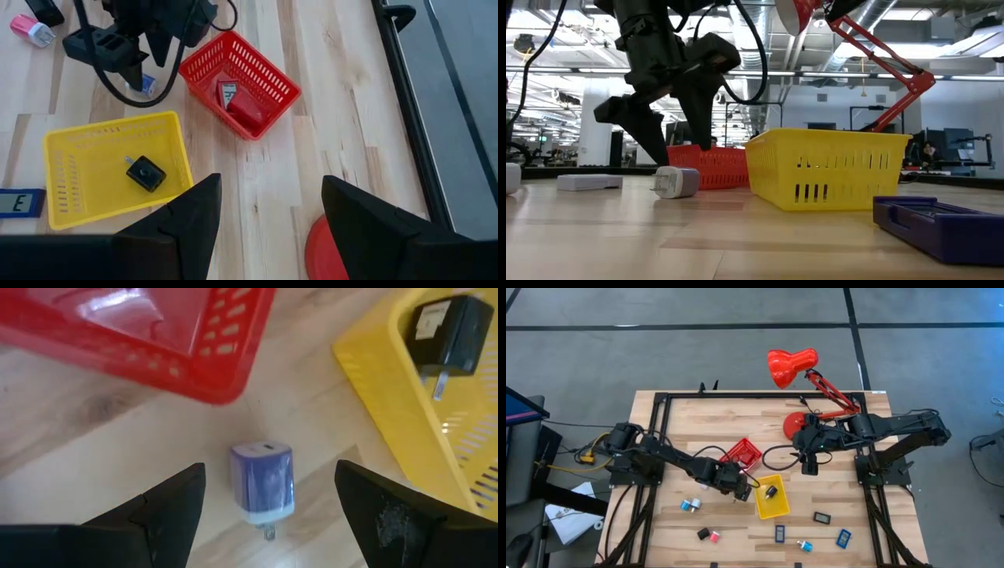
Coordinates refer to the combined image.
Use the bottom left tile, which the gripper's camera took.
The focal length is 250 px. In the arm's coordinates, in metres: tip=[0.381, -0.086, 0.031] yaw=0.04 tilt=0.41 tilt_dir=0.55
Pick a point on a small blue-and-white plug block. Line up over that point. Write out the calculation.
Small blue-and-white plug block: pixel (263, 481)
Where the gripper would land: (259, 464)
Gap right in the picture ≈ 0.002 m
Gap up in the picture ≈ -0.008 m
Picture right, in the arm's axes = (cos(yaw), sin(yaw)) = (cos(0.04), sin(0.04)) = (0.999, 0.040)
Picture up, in the arm's axes = (-sin(yaw), cos(yaw)) = (-0.040, 0.999)
Move = gap right * picture right + gap up * picture up = 0.002 * (0.999, 0.040) + (-0.008) * (-0.040, 0.999) = (0.002, -0.008) m
Target = tip + move = (0.381, -0.086) + (0.002, -0.008) = (0.383, -0.094) m
Length of the move = sqrt(0.002^2 + (-0.008)^2) = 0.008 m
Lined up to begin with (within 0.02 m)? 0.008 < 0.02, so yes
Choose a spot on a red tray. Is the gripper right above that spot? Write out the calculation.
Red tray: pixel (156, 334)
Where the gripper would land: (259, 464)
Gap right in the picture ≈ -0.045 m
Gap up in the picture ≈ 0.063 m
Picture right, in the arm's axes = (cos(yaw), sin(yaw)) = (cos(0.04), sin(0.04)) = (0.999, 0.040)
Picture up, in the arm's axes = (-sin(yaw), cos(yaw)) = (-0.040, 0.999)
Move = gap right * picture right + gap up * picture up = -0.045 * (0.999, 0.040) + 0.063 * (-0.040, 0.999) = (-0.047, 0.061) m
Target = tip + move = (0.381, -0.086) + (-0.047, 0.061) = (0.334, -0.025) m
Length of the move = sqrt((-0.047)^2 + 0.061^2) = 0.077 m
Lined up (within 0.02 m)? 0.077 >= 0.02, so no
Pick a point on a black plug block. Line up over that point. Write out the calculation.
Black plug block: pixel (450, 334)
Where the gripper would land: (259, 464)
Gap right in the picture ≈ 0.110 m
Gap up in the picture ≈ 0.067 m
Picture right, in the arm's axes = (cos(yaw), sin(yaw)) = (cos(0.04), sin(0.04)) = (0.999, 0.040)
Picture up, in the arm's axes = (-sin(yaw), cos(yaw)) = (-0.040, 0.999)
Move = gap right * picture right + gap up * picture up = 0.110 * (0.999, 0.040) + 0.067 * (-0.040, 0.999) = (0.107, 0.071) m
Target = tip + move = (0.381, -0.086) + (0.107, 0.071) = (0.488, -0.015) m
Length of the move = sqrt(0.107^2 + 0.071^2) = 0.128 m
Lined up to begin with (within 0.02 m)? 0.128 >= 0.02, so no
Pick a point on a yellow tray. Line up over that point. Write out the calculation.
Yellow tray: pixel (405, 405)
Where the gripper would land: (259, 464)
Gap right in the picture ≈ 0.069 m
Gap up in the picture ≈ 0.029 m
Picture right, in the arm's axes = (cos(yaw), sin(yaw)) = (cos(0.04), sin(0.04)) = (0.999, 0.040)
Picture up, in the arm's axes = (-sin(yaw), cos(yaw)) = (-0.040, 0.999)
Move = gap right * picture right + gap up * picture up = 0.069 * (0.999, 0.040) + 0.029 * (-0.040, 0.999) = (0.068, 0.032) m
Target = tip + move = (0.381, -0.086) + (0.068, 0.032) = (0.449, -0.054) m
Length of the move = sqrt(0.068^2 + 0.032^2) = 0.075 m
Lined up to begin with (within 0.02 m)? 0.075 >= 0.02, so no
